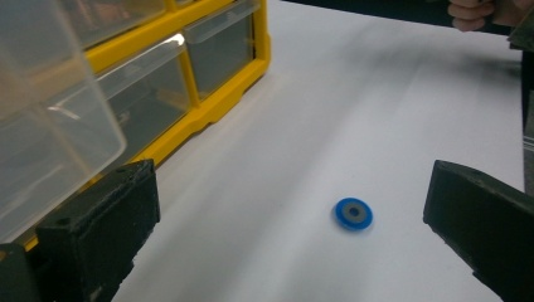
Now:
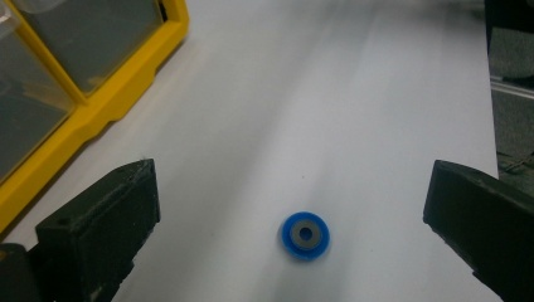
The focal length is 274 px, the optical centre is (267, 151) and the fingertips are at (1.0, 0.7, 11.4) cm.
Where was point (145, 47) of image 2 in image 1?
[238, 75]
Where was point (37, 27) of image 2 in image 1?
[190, 53]
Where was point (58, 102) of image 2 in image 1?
[180, 104]
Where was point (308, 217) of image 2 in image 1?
[356, 201]
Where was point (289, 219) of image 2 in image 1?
[340, 201]
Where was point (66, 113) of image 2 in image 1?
[184, 112]
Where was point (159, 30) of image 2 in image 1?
[249, 65]
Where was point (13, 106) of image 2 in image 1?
[149, 104]
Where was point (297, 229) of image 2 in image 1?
[347, 208]
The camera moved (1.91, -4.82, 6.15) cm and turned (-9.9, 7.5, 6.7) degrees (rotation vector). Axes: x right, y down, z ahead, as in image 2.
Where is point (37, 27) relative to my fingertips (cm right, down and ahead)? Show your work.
Match in image 1: (190, 53)
Lens distortion: small
With the camera's turn undone = (190, 53) rotated by (9.9, -7.5, -6.7) degrees = (126, 2)
Shift in x = 126 - 37 = 89 px
Pixels from centre = 126 - 267 = -141 px
Depth = (focal length × move right - pixels from centre × move ahead) / shift = (274 × 1.91 - (-141) × 6.15) / 89 = (523.34 - (-867.15)) / 89 = 1390.49 / 89 = 15.6 cm
Right of the camera = (x - centre x) × depth / focal length = (37 - 267) × 15.6 / 274 = -13.1 cm
Down from the camera = (y - centre y) × depth / focal length = (27 - 151) × 15.6 / 274 = -7.1 cm
From the fingertips = (right, down, depth) - fingertips = (-13.1, -7.1, 15.6) - (1.0, 0.7, 11.4) = (-14.1, -7.8, 4.2) cm
Would the fingertips close on that exact spot? no
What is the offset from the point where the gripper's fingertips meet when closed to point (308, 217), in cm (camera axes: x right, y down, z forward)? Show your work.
Match in image 1: (356, 201)
Lens distortion: small
With the camera's turn undone = (356, 201) rotated by (9.9, -7.5, -6.7) degrees = (319, 144)
Shift in y = 144 - 217 = -73 px
Pixels from centre = 144 - 151 = -7 px
Depth = (focal length × move down - pixels from centre × move ahead) / shift = (274 × (-4.82) - (-7) × 6.15) / (-73) = (-1320.68 - (-43.05)) / (-73) = -1277.63 / (-73) = 17.5 cm
Right of the camera = (x - centre x) × depth / focal length = (308 - 267) × 17.5 / 274 = 2.6 cm
Down from the camera = (y - centre y) × depth / focal length = (217 - 151) × 17.5 / 274 = 4.2 cm
From the fingertips = (right, down, depth) - fingertips = (2.6, 4.2, 17.5) - (1.0, 0.7, 11.4) = (1.6, 3.5, 6.1) cm
Would the fingertips close on that exact spot? no
